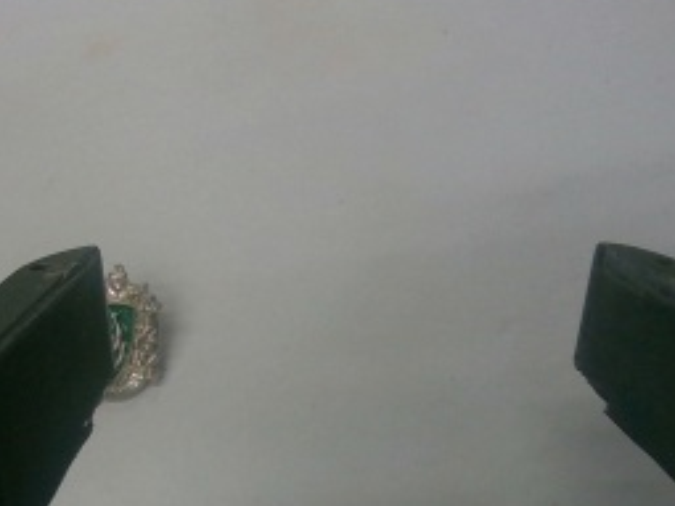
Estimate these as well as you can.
Relative to the camera, the brooch at (133,335) sits at a depth of 169 millimeters.
Relative to the camera, pixel (104,459) sits at a depth of 158 millimeters.
Relative to the camera, pixel (56,380) sits at a depth of 78 millimeters.
Relative to the camera, pixel (35,207) sits at a depth of 242 millimeters.
Relative to the camera, pixel (536,229) sits at a depth of 156 millimeters.
Relative to the camera, pixel (3,231) sits at a depth of 240 millimeters.
The brooch at (133,335) lies at a distance from pixel (104,459) of about 37 millimeters.
The distance from the camera to pixel (538,125) is 175 millimeters.
